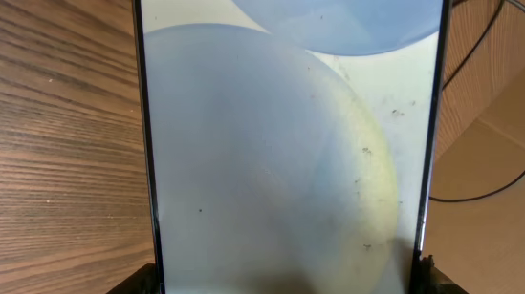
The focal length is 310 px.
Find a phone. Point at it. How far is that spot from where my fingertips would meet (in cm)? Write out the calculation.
Where the fingertips would meet: pixel (272, 282), depth ≈ 9.5 cm
Phone: pixel (290, 84), depth ≈ 7.5 cm
Ahead = object depth − fingertip depth = 7.5 − 9.5 = -2.0 cm
Right of the fingertips ≈ 0.5 cm
Down from the fingertips ≈ -5.5 cm
Total distance = √(ahead² + right² + down²) = √((-2.0)² + 0.5² + (-5.5)²) = 5.9 cm
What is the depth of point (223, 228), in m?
0.085
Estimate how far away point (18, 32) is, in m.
0.122
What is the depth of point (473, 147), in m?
0.718
